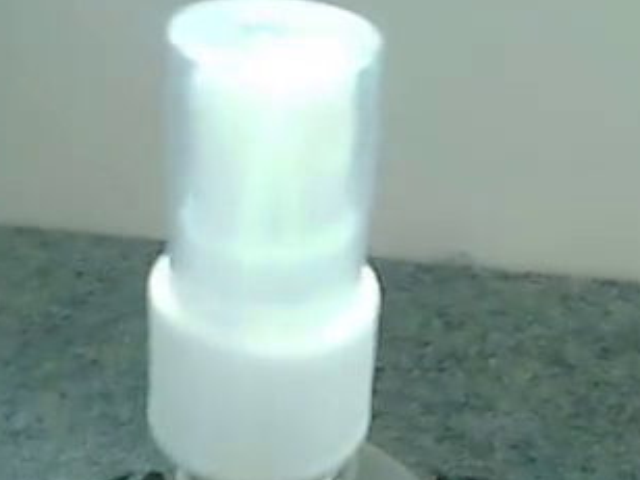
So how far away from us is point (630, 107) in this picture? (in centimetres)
28.9 centimetres.
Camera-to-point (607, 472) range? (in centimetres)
23.1 centimetres.
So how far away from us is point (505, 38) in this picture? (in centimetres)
29.5 centimetres.
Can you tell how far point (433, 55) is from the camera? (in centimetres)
30.8 centimetres.
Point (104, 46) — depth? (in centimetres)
36.0 centimetres.
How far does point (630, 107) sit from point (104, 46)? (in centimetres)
19.2 centimetres.
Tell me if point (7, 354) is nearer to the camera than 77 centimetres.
Yes.
